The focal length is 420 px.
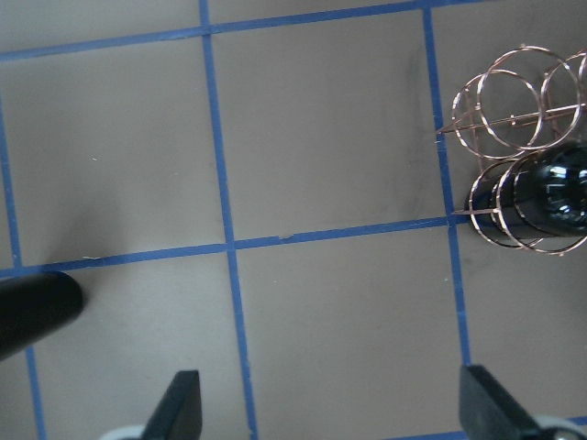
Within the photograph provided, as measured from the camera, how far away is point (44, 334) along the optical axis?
0.406 m

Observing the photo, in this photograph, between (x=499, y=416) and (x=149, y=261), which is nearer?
(x=499, y=416)

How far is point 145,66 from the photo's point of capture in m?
0.469

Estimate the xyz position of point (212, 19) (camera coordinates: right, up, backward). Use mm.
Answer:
(-96, 218, -467)

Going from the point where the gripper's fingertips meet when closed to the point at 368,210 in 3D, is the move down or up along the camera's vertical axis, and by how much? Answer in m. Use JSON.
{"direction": "up", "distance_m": 0.068}

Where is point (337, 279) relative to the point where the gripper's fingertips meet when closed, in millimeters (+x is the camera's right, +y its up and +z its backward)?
(32, -9, -311)

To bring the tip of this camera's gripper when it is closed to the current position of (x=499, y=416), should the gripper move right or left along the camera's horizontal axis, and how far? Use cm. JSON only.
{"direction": "right", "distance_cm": 4.4}

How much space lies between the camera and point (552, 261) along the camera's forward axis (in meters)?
0.467

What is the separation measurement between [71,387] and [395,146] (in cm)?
45.5

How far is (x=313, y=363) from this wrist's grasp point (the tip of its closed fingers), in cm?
33.0

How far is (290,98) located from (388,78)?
4.33 inches

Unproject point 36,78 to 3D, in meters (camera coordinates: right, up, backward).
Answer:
(-0.294, 0.155, -0.471)

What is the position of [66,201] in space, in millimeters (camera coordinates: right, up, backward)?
(-260, 18, -474)

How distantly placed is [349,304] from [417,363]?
0.100m

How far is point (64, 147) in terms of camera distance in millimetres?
473

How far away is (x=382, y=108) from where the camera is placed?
46.6cm

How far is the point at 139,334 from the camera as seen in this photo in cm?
47.6

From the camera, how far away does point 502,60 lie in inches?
17.49

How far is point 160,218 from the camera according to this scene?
1.550 feet

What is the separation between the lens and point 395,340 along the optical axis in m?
0.471

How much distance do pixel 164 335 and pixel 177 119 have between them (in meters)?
0.242

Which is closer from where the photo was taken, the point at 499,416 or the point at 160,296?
the point at 499,416

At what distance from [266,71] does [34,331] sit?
34.6 cm

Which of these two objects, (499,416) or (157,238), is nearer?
(499,416)

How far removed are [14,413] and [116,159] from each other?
315 mm
